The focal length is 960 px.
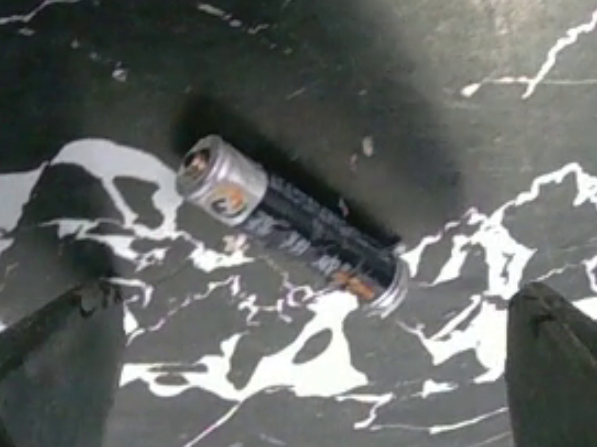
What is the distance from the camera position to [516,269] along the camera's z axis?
168 millimetres

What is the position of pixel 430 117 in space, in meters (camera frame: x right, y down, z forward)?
(0.020, -0.016, 0.144)

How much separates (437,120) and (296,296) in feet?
0.130

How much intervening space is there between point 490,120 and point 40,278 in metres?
0.074

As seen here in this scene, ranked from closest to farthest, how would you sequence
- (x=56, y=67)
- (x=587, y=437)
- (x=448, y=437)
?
(x=587, y=437), (x=56, y=67), (x=448, y=437)

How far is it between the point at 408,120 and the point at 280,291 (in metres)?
0.038

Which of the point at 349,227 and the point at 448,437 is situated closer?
the point at 349,227

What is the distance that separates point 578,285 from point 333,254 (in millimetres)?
53

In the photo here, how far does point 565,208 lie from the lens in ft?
0.528

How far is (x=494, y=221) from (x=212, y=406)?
61 mm

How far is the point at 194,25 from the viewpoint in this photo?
0.128 m

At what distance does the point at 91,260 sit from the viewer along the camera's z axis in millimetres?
150

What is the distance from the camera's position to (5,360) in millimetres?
110

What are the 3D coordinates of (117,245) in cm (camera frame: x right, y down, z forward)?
(-2.7, 0.3, 14.9)

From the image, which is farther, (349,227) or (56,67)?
(349,227)

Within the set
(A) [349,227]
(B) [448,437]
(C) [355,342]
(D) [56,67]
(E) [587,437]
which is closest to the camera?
(E) [587,437]

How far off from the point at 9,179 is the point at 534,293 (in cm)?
8.1

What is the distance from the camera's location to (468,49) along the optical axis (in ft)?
0.451

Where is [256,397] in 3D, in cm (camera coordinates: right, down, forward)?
(-0.7, 3.2, 17.7)

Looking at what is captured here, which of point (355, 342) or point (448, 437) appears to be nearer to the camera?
point (355, 342)

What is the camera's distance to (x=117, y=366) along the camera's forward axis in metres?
0.149

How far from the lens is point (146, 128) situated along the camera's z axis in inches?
5.38

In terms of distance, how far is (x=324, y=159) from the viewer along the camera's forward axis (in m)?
0.146
